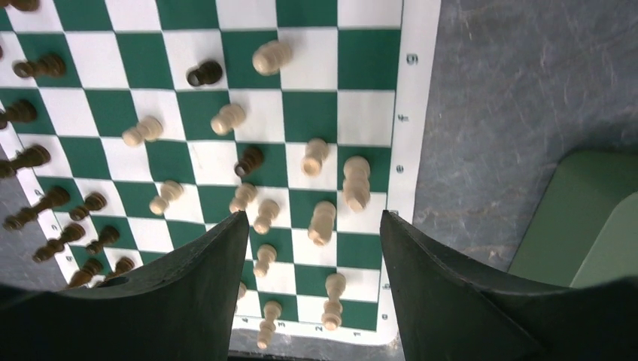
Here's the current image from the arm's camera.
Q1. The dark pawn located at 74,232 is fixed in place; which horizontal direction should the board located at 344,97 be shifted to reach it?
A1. left

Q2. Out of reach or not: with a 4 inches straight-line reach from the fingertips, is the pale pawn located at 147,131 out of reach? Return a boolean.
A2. true

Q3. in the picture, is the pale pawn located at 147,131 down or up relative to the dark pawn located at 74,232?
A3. up

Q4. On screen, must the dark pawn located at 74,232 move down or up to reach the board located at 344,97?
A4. up

